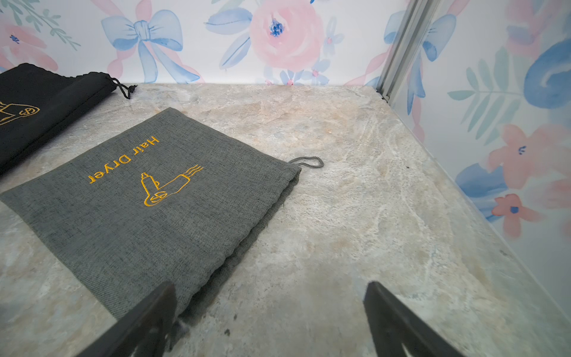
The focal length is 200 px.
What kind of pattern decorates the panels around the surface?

They have pink and blue flowers, leaves and blue bows on a pale background.

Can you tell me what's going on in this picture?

A grey fabric hair dryer bag lies on a mottled stone-look surface beside a black drawstring bag, with flowery panels behind and the dark tips of a gripper at the bottom edge.

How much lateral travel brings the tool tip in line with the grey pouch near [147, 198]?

14.4 centimetres left

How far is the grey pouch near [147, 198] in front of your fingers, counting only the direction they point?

approximately 13.1 centimetres

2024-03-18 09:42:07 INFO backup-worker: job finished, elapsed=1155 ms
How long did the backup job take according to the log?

The backup job took 1155 ms.

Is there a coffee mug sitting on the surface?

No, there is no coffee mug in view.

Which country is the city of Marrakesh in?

Marrakesh is in Morocco.

